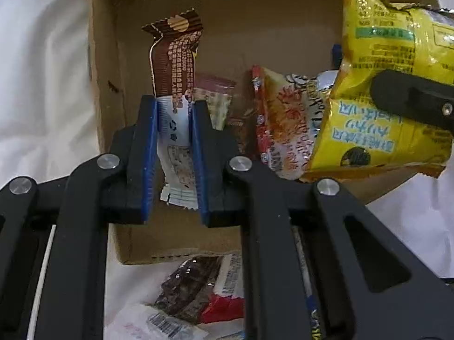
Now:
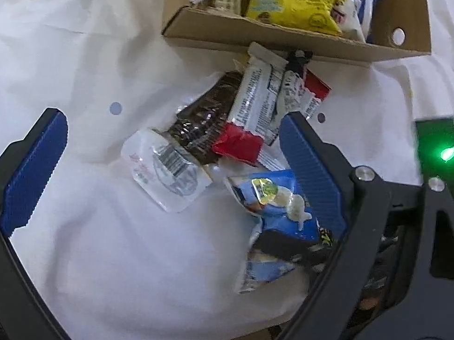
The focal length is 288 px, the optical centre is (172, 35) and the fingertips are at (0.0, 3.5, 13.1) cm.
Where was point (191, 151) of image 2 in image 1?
[182, 317]
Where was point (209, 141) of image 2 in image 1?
[198, 308]
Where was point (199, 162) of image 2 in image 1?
[191, 324]
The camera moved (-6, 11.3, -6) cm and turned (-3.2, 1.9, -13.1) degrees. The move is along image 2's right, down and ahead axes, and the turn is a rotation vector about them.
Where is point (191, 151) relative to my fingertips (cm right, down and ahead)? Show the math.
In image 1: (182, 317)
Lens distortion: too large to triangulate
Depth ≈ 20.8 cm
Right of the camera ≈ 1.5 cm
Down from the camera ≈ 8.9 cm
Offset = (right, down, depth) − fingertips = (1.5, 8.9, 20.8) − (0.0, 3.5, 13.1) = (1.5, 5.4, 7.7) cm
Between the fingers? no
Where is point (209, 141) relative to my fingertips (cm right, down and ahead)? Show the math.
In image 1: (198, 308)
Lens distortion: too large to triangulate
Depth ≈ 21.0 cm
Right of the camera ≈ 2.9 cm
Down from the camera ≈ 8.2 cm
Offset = (right, down, depth) − fingertips = (2.9, 8.2, 21.0) − (0.0, 3.5, 13.1) = (2.9, 4.7, 7.9) cm
Between the fingers? no
